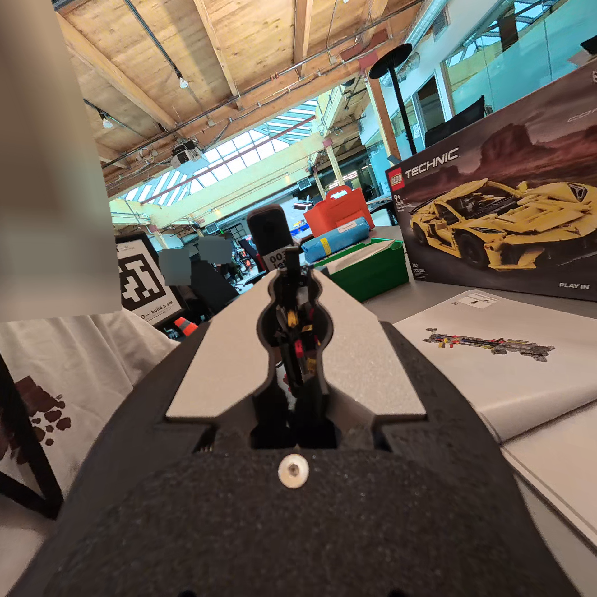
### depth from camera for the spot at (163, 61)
Close to 327.3 cm.

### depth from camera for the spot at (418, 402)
Close to 6.6 cm.

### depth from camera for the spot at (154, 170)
Close to 486.7 cm.

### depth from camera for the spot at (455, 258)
Close to 47.6 cm.

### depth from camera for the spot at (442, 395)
Close to 6.8 cm.

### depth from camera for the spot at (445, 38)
Close to 432.1 cm.

